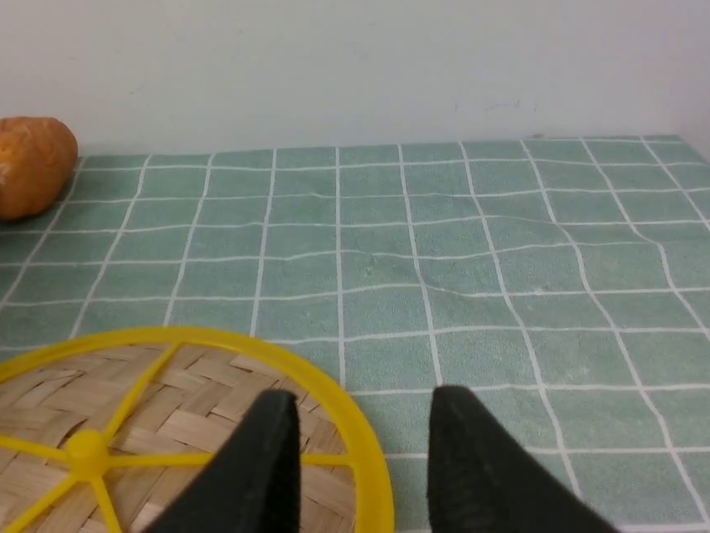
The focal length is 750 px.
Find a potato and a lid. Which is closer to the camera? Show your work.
Potato: at (19, 152), depth ≈ 47.5 cm
Lid: at (67, 442), depth ≈ 28.8 cm
Comparison: 28.8 < 47.5
Answer: lid
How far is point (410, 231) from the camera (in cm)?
47.5
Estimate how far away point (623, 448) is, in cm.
32.2
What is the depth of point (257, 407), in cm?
10.7
